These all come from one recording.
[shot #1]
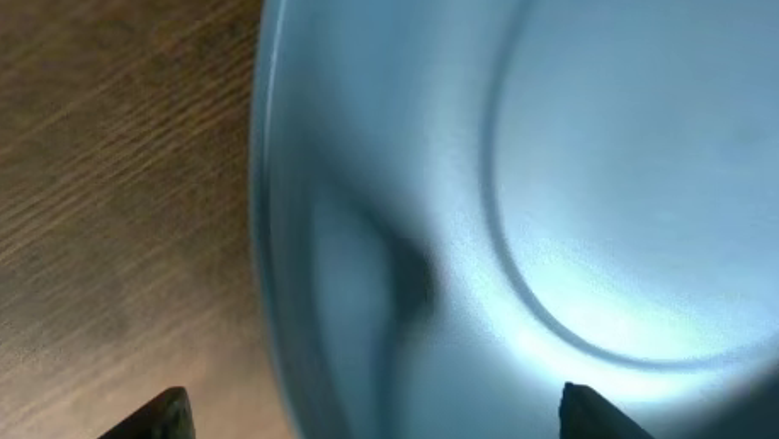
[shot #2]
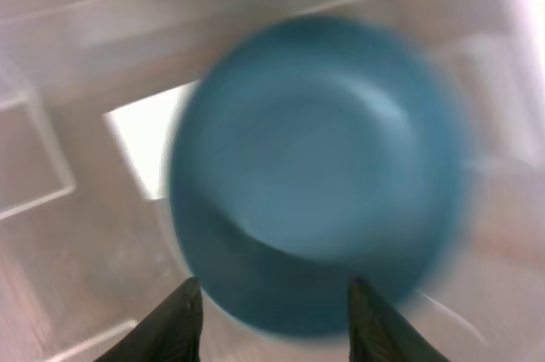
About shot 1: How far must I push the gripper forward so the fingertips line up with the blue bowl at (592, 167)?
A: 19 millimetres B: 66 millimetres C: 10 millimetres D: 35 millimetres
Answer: D
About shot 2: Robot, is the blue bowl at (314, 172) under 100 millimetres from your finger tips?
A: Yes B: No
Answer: B
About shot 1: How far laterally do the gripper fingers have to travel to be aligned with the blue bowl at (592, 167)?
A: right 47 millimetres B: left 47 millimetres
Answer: A
